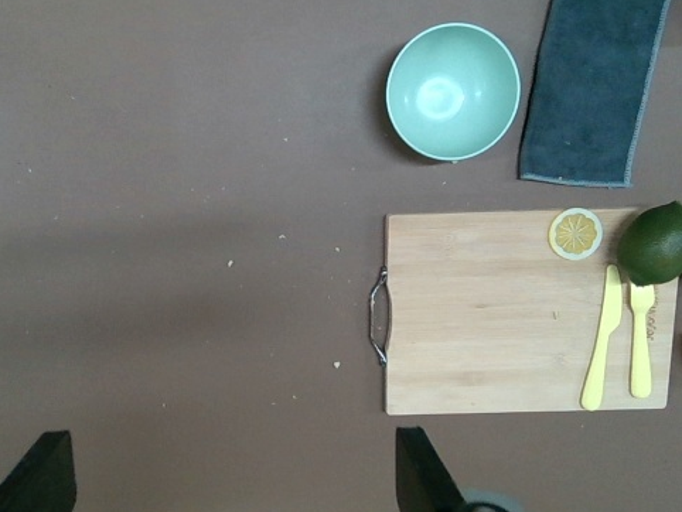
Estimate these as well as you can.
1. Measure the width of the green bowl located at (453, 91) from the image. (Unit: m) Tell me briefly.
Width-wise, the green bowl located at (453, 91) comes in at 0.131 m.
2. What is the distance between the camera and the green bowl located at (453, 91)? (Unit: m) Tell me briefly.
The distance from the camera to the green bowl located at (453, 91) is 0.579 m.
